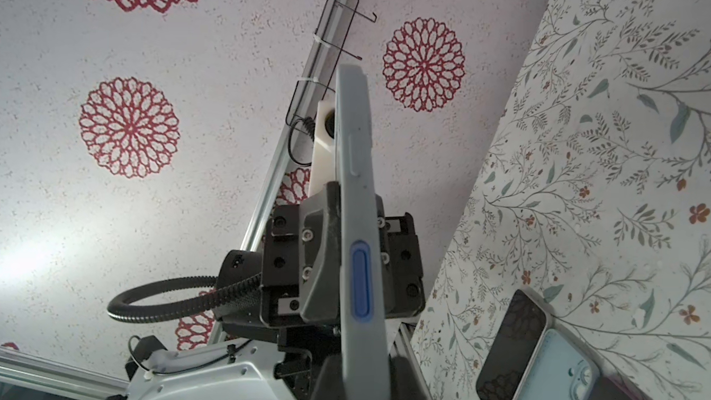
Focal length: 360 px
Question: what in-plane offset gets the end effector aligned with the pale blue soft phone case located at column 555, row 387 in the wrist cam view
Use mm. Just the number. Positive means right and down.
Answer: +195, +265

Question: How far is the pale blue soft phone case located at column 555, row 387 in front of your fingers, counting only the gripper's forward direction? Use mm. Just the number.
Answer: 173

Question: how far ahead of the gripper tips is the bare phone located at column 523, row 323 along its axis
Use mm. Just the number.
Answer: 247

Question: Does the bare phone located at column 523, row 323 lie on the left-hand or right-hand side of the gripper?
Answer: right

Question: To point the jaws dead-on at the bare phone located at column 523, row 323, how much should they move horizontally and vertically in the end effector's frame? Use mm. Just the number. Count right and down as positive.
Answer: +190, +259

